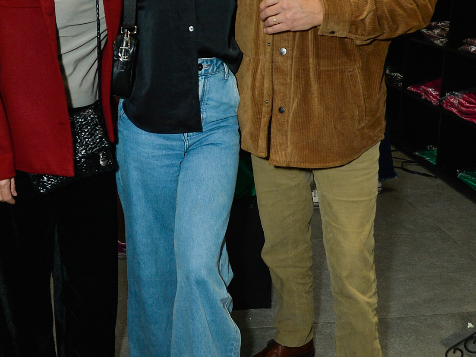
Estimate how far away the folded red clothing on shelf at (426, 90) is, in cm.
475.8
